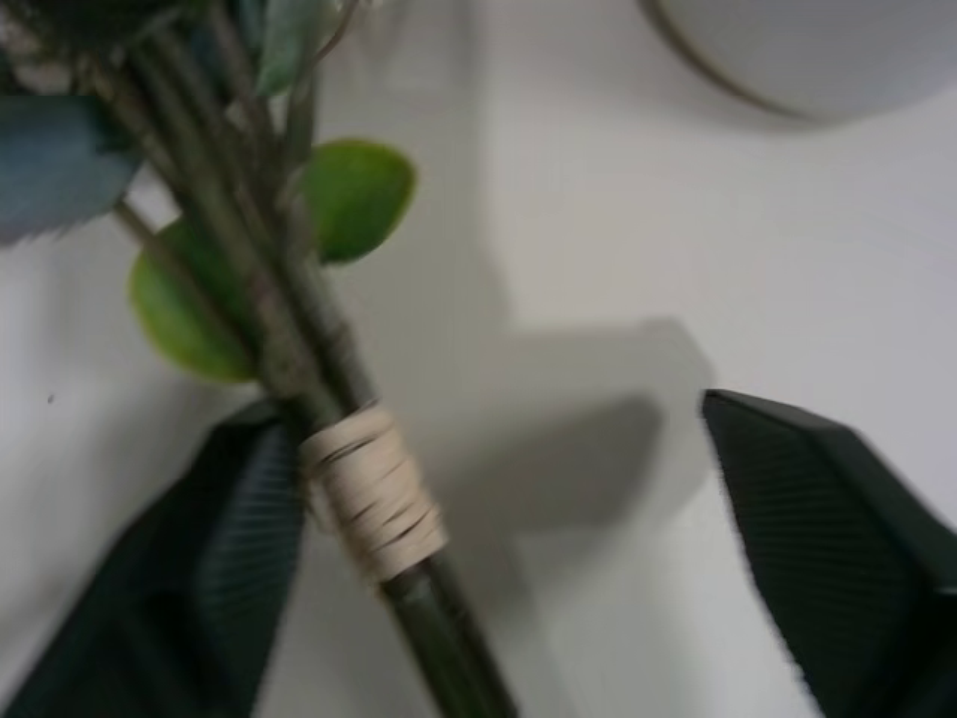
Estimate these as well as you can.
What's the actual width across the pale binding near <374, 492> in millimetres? 15
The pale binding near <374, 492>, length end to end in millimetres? 23
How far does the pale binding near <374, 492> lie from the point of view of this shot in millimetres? 83
